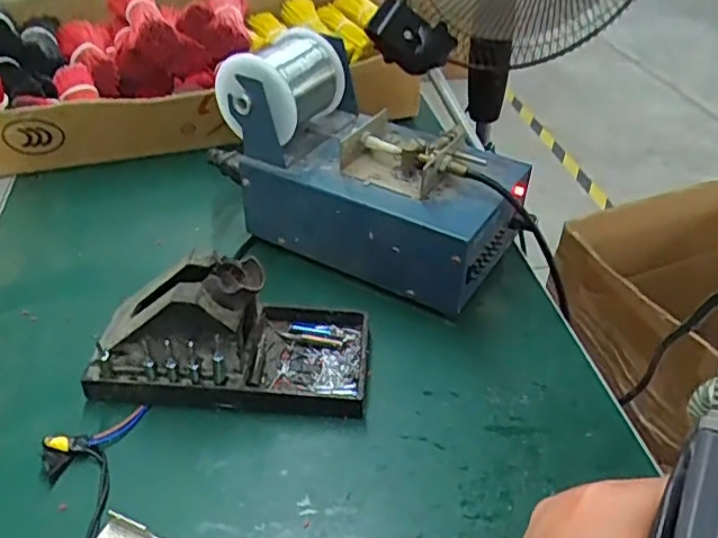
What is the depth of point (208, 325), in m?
0.355
